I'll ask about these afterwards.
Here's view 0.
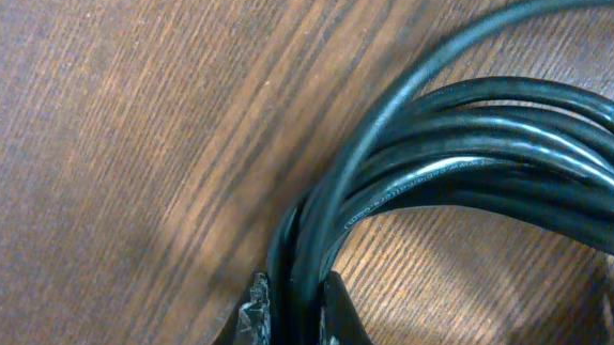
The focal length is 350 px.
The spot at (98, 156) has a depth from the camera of 12.4 centimeters.
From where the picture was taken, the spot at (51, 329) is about 13.0 centimeters away.
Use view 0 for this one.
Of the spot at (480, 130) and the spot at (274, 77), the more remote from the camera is the spot at (274, 77).
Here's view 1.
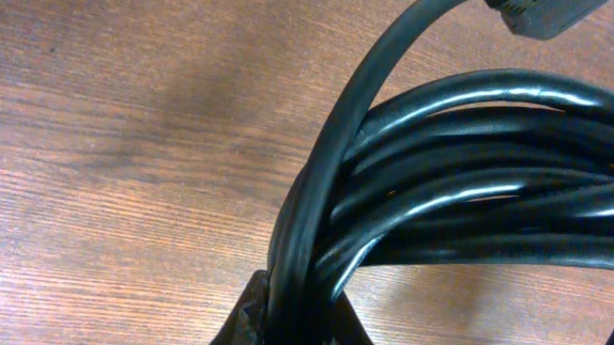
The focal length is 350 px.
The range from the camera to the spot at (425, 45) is 22.1 centimeters.
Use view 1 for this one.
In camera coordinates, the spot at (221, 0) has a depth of 18.2 centimeters.
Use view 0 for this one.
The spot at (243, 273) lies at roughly 11.7 centimeters from the camera.
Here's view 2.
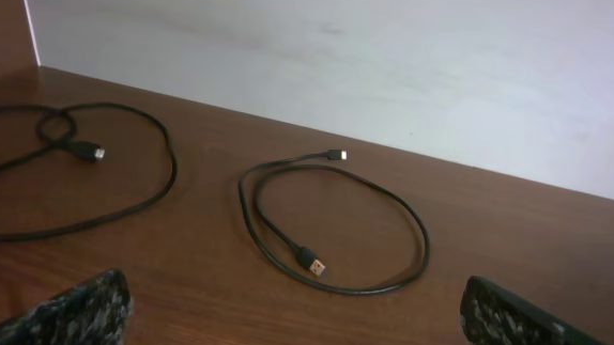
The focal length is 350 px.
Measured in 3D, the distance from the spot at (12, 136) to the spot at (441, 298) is 53.3 centimeters.
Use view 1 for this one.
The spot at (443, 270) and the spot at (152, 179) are 19.5 centimeters apart.
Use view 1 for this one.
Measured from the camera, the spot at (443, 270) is 24.0 centimeters away.
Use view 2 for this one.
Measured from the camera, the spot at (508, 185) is 59.1 centimeters away.
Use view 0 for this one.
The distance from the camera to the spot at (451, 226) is 10.5 centimeters.
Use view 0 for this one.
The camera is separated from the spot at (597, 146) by 9.1 centimeters.
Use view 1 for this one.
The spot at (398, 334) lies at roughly 23.3 centimeters from the camera.
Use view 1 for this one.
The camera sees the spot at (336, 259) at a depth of 7.3 centimeters.
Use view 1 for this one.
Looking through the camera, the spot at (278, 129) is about 19.7 centimeters away.
